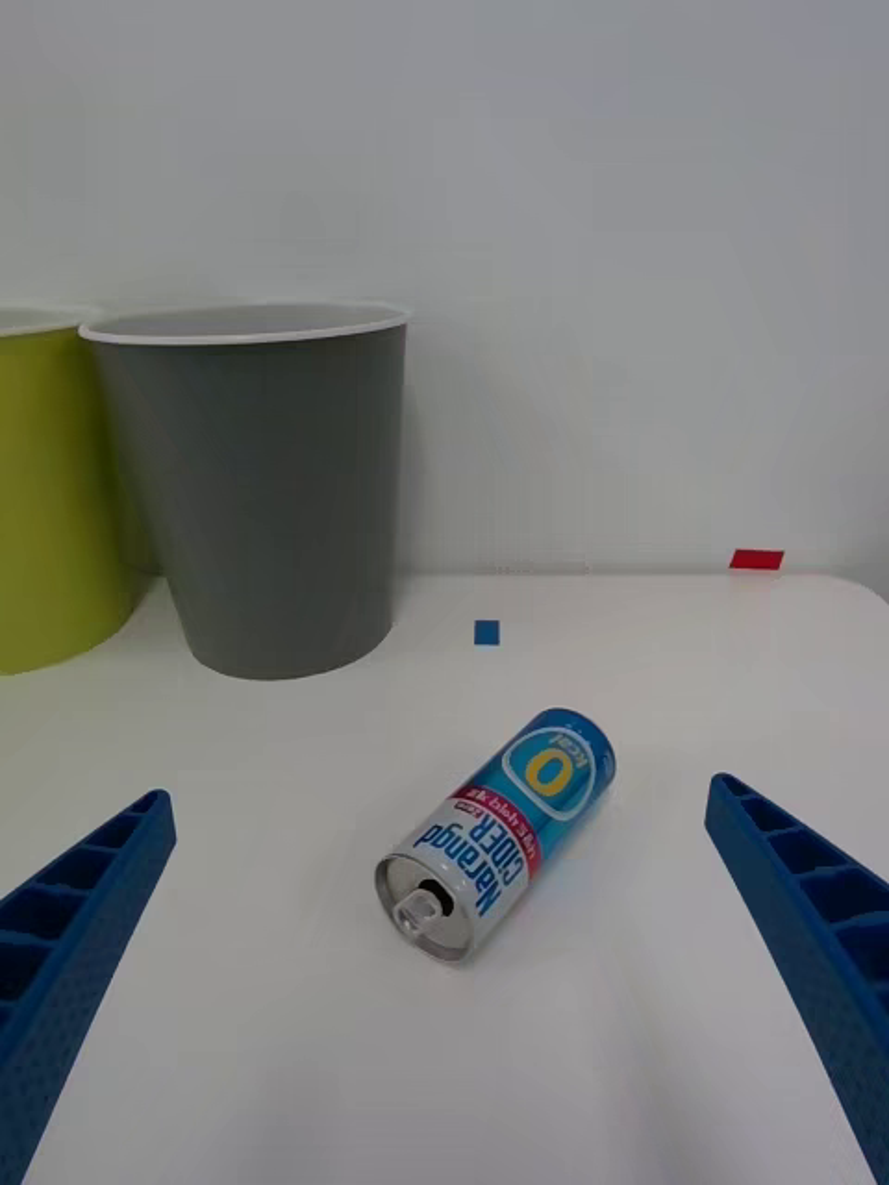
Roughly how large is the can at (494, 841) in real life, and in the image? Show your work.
True size: about 13.8 cm
Opposite edges: (401, 935), (603, 733)
Size in the image = sqrt((603 - 401)^2 + (935 - 733)^2) = 286 px
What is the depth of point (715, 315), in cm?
55.2
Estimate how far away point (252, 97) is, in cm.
49.5
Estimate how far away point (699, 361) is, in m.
0.57
